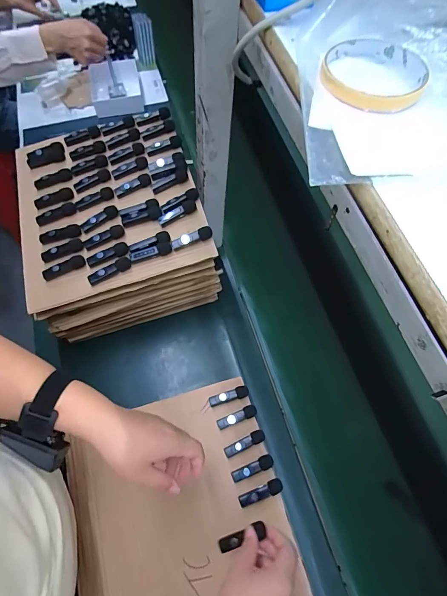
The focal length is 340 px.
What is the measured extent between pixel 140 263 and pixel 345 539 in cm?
62.5

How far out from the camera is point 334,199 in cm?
26.7

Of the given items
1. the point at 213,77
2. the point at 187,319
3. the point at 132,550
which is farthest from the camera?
the point at 187,319

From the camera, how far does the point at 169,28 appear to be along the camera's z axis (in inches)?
42.79

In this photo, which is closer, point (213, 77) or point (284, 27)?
point (284, 27)

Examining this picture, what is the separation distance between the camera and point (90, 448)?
0.517 meters

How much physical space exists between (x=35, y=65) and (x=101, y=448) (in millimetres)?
878

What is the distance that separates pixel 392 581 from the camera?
556 mm

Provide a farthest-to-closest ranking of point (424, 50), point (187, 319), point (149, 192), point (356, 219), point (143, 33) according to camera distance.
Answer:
1. point (143, 33)
2. point (187, 319)
3. point (149, 192)
4. point (424, 50)
5. point (356, 219)

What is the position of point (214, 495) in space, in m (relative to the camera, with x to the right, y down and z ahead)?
(-0.013, 0.291, 0.497)

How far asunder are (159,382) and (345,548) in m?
0.457

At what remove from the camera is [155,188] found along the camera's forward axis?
56.3 cm

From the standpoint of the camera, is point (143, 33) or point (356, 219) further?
point (143, 33)

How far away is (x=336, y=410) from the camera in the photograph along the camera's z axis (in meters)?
0.747

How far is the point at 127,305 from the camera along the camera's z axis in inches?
22.40

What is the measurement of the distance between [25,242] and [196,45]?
390mm

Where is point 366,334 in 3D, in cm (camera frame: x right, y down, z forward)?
(30.4, 7.8, 71.7)

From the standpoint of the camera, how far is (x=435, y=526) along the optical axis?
1.890 ft

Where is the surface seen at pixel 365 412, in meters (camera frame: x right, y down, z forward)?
(0.303, 0.244, 0.720)

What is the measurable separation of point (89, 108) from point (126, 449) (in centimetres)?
89.8

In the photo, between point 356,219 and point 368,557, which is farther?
point 368,557

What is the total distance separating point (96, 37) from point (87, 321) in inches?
25.09

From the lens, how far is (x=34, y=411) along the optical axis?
34.2 centimetres
